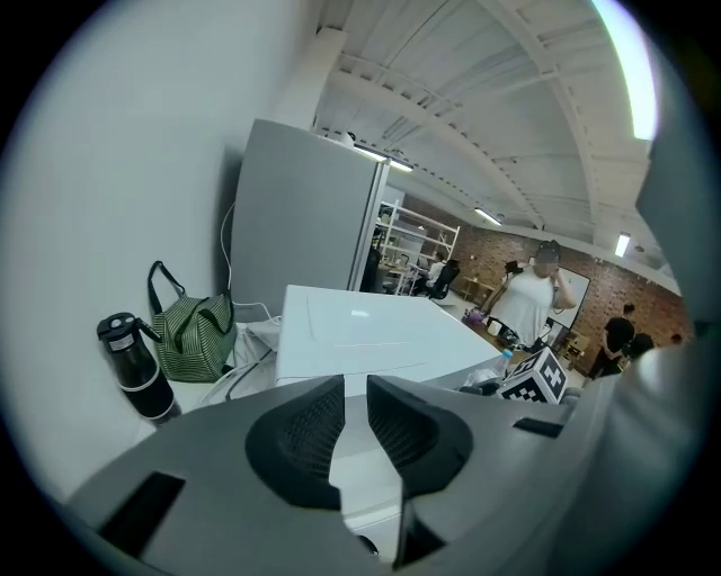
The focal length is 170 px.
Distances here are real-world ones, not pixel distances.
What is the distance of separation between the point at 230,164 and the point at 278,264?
456 mm

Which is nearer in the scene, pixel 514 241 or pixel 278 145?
pixel 278 145

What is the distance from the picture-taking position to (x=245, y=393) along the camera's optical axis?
0.321 m

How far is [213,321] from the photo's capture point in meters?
0.332

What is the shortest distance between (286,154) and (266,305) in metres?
0.588

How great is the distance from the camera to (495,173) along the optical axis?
6.910 ft

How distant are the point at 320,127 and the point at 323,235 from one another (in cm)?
256.1

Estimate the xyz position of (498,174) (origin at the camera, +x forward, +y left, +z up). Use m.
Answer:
(2.093, -2.289, 1.826)

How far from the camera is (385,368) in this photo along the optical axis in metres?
0.201

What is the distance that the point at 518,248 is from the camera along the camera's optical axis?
3.155m

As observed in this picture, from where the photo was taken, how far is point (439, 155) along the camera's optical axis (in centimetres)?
217.4

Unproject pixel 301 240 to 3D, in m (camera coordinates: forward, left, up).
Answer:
(0.633, 0.234, 0.171)

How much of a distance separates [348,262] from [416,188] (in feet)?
11.127

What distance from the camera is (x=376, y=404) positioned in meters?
0.090

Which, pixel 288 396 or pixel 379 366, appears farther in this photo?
pixel 379 366

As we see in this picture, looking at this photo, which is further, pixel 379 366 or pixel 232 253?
pixel 232 253

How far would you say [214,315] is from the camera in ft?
1.116

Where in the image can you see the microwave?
(361,333)
